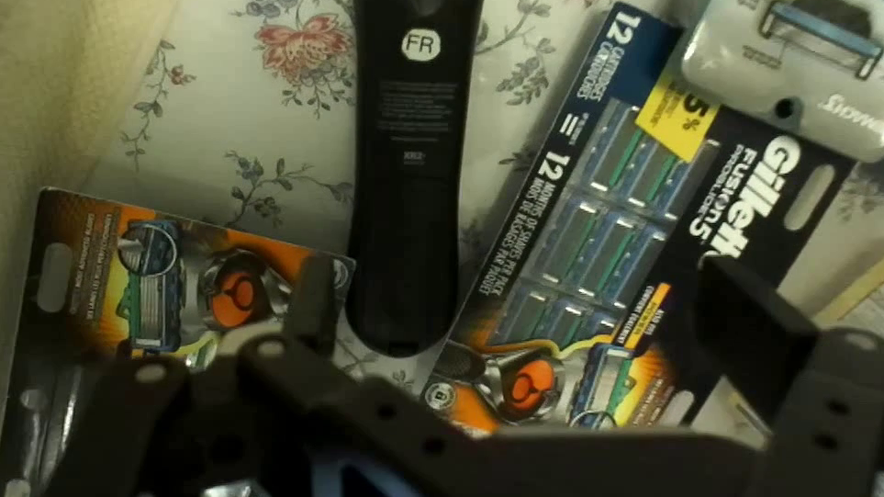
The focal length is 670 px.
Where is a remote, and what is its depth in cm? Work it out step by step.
Pixel: (415, 128)
Edges: (356, 129), (464, 131)
Size in pixels = √((464 − 356)² + (131 − 129)²) = 108 px
Real size ≈ 4.4 cm
Distance = focal length × real size / size in pixels = 670 × 4.4 / 108 = 27.3 cm
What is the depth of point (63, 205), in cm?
27.1
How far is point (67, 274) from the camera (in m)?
0.280
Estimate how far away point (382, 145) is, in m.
0.272
